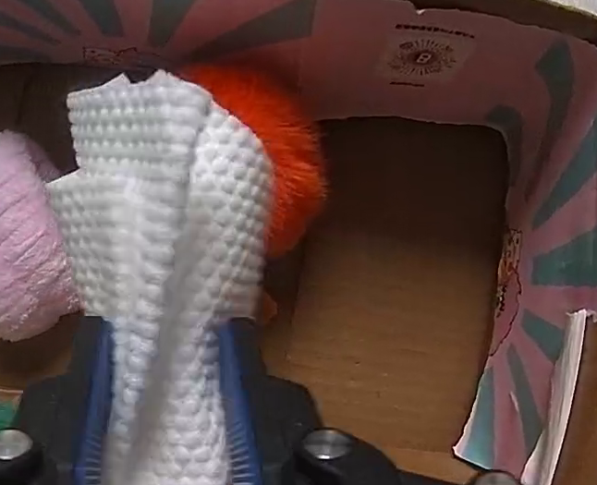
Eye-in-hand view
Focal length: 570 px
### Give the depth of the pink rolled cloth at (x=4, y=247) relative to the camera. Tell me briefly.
Around 18.4 centimeters.

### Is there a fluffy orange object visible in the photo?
Yes, a fluffy orange object is visible.

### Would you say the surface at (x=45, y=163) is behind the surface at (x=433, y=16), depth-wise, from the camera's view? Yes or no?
Yes.

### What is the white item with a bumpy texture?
The white item with a bumpy texture appears to be a cloth.

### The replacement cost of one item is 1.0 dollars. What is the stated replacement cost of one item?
The stated replacement cost of one item is 1.0 dollars.

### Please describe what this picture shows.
The picture shows a gripper holding a white textured cloth above a cardboard box with pink and green patterned edges, with a fluffy orange object and a soft pink item nearby.

